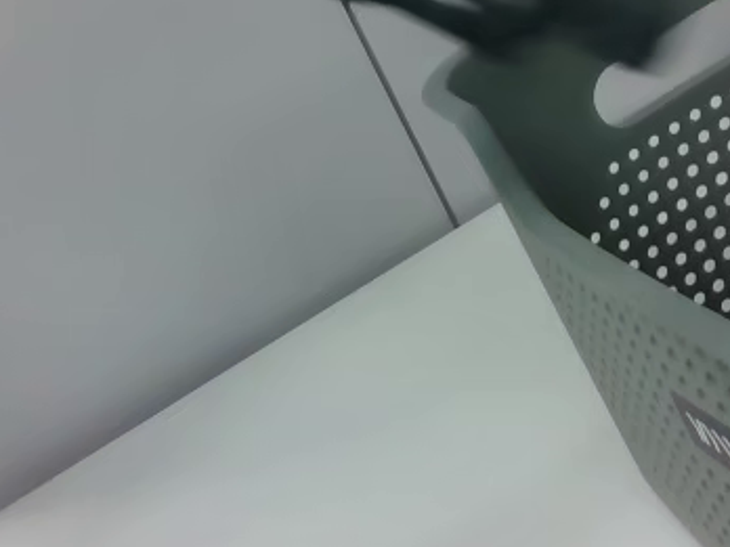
[request] How far from the camera would you say the point at [563, 267] is?
1) 16in 2) 27in
[reply] 1) 16in
[request] How much farther off is the point at [454, 227] than the point at [313, 390]?
1) 4in 2) 9in
[reply] 1) 4in
[request] Which one is closer up, the point at [693, 533] or the point at [212, 219]?
1) the point at [693, 533] 2) the point at [212, 219]
[reply] 1) the point at [693, 533]
[request] Report the depth value at the point at [494, 227].
1) 31in 2) 137in 3) 66in
[reply] 1) 31in
[request] How far into the scene is the point at [707, 147], counting from the camera?
1) 36in 2) 21in 3) 12in 4) 62in
[reply] 2) 21in
